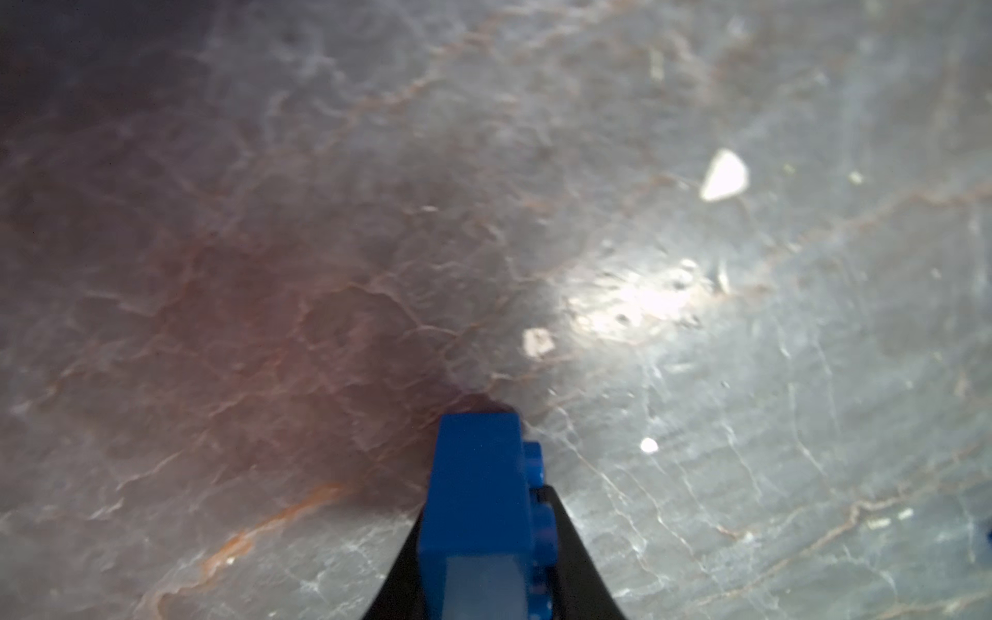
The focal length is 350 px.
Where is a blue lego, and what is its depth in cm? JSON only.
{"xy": [487, 545], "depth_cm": 5.8}
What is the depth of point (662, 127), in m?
0.065
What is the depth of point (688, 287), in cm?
7.7
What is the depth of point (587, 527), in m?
0.104
